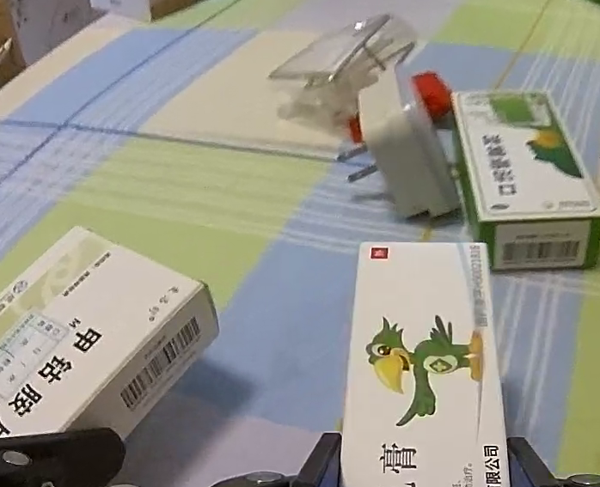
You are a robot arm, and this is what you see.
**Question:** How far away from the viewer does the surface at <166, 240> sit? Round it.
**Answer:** Approximately 13 inches.

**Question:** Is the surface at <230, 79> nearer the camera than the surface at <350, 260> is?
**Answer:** No.

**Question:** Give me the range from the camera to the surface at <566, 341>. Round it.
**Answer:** Approximately 9 inches.

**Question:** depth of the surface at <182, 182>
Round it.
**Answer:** Approximately 14 inches.

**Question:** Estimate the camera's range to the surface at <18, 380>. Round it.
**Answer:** Approximately 7 inches.

